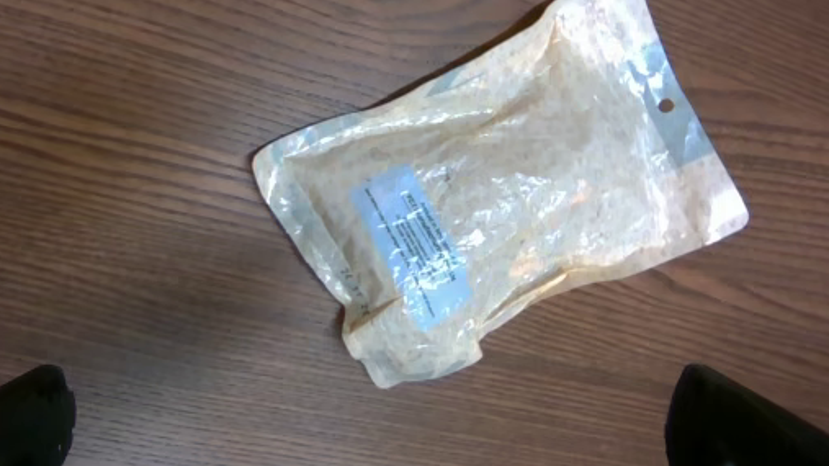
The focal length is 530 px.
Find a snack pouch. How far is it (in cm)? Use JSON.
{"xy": [489, 193], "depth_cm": 26.1}
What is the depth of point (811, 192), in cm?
34.6
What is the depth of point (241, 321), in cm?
26.9
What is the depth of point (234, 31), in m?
0.260
